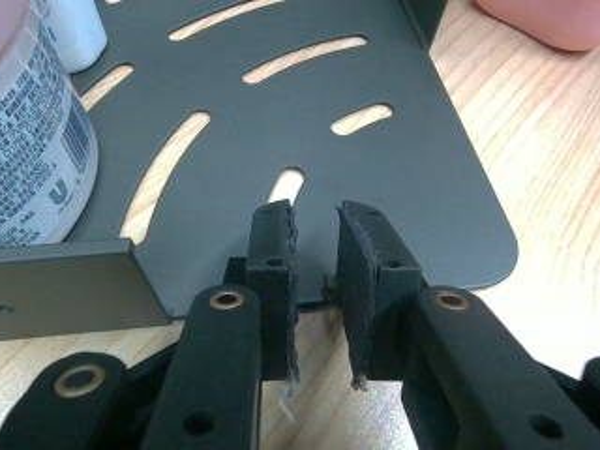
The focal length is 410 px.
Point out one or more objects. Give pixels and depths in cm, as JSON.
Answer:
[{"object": "pink bottle", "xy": [561, 21], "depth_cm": 16.7}, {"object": "dark grey slotted corner shelf", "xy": [368, 169], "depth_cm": 13.4}, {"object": "blue cap", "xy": [75, 29], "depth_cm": 13.7}]

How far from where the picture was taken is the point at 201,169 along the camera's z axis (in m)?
0.129

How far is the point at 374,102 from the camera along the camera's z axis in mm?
151

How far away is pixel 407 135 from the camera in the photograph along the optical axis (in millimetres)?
143

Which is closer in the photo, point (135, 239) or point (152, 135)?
point (135, 239)

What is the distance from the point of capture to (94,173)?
11.9 cm

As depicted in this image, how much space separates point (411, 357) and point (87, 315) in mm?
71

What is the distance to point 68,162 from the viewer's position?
0.337 ft

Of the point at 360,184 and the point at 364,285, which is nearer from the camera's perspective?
the point at 364,285

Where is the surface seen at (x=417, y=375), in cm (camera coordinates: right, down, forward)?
(1.9, 2.4, 6.6)

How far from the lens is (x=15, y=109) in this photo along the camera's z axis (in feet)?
0.265

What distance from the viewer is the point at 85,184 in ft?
0.369

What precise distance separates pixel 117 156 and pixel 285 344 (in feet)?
0.305

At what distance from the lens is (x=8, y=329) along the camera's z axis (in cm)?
9.1

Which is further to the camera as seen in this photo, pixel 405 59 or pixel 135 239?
pixel 405 59

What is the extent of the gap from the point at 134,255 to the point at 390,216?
0.078m

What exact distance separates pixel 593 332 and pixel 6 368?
0.494ft

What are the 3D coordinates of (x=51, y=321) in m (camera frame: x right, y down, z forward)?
(-0.058, 0.023, 0.091)
